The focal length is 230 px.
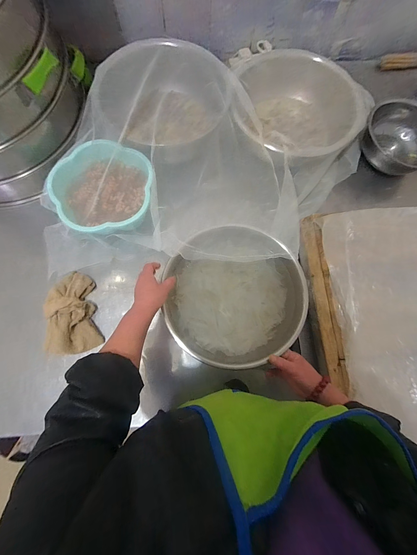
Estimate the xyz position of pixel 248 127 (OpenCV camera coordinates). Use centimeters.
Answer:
(11.0, -41.1, 63.2)

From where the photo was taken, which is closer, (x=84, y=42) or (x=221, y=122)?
(x=221, y=122)

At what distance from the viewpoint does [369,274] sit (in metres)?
0.590

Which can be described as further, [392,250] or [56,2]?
[56,2]

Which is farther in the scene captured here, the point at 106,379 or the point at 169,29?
the point at 169,29

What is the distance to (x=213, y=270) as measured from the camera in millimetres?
599

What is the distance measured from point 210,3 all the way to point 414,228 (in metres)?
0.920

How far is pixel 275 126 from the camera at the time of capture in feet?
2.490

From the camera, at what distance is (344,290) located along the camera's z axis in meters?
0.567

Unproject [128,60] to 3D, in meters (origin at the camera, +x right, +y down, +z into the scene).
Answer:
(-0.223, -0.609, 0.647)

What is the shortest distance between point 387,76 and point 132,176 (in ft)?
3.297

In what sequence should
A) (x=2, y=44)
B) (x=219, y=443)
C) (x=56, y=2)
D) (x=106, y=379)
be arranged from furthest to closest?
(x=56, y=2) > (x=2, y=44) > (x=106, y=379) > (x=219, y=443)

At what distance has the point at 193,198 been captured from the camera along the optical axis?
59.8 centimetres

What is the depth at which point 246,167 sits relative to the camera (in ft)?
2.031

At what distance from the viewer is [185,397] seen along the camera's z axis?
576mm

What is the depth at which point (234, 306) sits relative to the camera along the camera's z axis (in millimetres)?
580

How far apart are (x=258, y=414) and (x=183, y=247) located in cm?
37.1

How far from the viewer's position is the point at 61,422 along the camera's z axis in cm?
28.4

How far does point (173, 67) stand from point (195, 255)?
1.986 ft

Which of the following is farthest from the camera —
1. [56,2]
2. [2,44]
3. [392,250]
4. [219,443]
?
[56,2]

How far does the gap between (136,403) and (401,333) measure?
61.9cm

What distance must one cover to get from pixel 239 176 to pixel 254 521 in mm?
634

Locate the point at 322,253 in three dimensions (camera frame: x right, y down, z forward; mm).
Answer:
(302, -64, 610)
